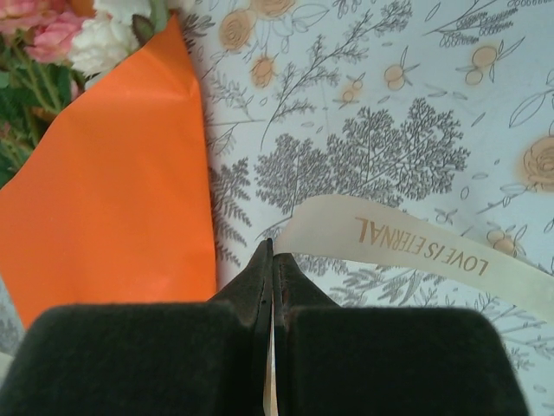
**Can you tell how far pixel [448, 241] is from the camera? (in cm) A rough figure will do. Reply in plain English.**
Depth: 19 cm.

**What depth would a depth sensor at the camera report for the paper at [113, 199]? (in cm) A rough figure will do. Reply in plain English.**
Somewhere near 30 cm.

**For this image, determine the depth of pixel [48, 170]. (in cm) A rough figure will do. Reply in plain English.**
That's 29 cm.

